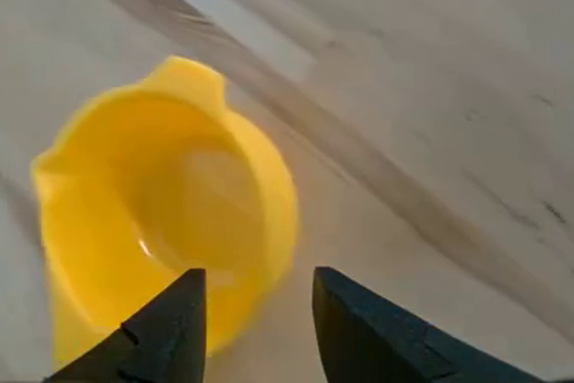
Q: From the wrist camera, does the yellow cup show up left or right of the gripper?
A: Left
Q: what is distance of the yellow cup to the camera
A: 157 mm
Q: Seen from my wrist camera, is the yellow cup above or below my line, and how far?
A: Up: 6 mm
